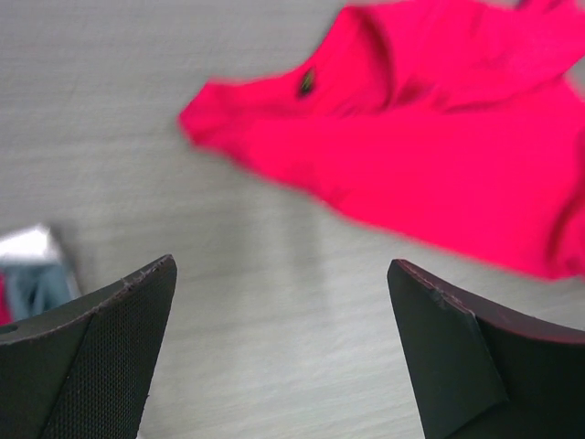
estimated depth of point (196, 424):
26 cm
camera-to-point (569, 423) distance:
6 cm
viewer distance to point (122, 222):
26 cm
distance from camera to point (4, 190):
25 cm
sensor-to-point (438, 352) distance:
10 cm
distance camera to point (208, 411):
26 cm
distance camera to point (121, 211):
26 cm
